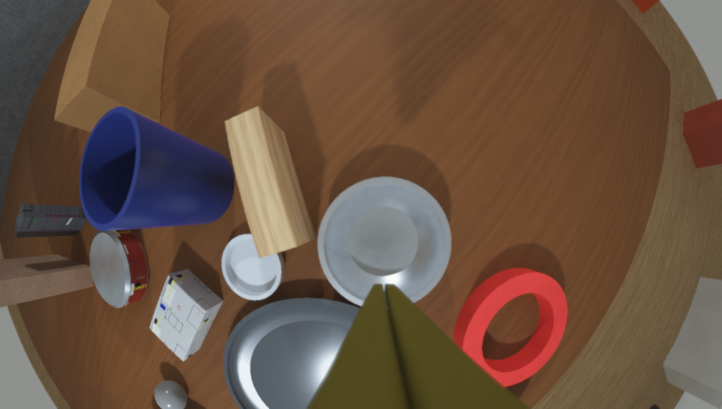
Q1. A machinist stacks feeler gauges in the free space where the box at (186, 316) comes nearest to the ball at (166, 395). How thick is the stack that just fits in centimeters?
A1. 6cm

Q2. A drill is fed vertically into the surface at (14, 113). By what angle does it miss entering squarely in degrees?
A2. 90°

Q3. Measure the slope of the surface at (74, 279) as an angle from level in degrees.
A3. 90°

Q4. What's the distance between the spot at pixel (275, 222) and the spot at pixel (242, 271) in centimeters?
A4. 9cm

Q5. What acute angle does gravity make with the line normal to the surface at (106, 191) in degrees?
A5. 89°

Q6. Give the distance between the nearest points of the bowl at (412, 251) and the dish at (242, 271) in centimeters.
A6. 4cm

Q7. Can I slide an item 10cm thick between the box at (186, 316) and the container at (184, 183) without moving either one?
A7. No

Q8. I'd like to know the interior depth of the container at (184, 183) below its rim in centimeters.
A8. 11cm

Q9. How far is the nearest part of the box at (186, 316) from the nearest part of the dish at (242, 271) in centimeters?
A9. 2cm

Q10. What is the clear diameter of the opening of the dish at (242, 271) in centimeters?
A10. 5cm

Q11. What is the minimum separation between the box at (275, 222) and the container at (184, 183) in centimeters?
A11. 3cm

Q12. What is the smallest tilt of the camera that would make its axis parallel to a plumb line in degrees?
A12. 3°

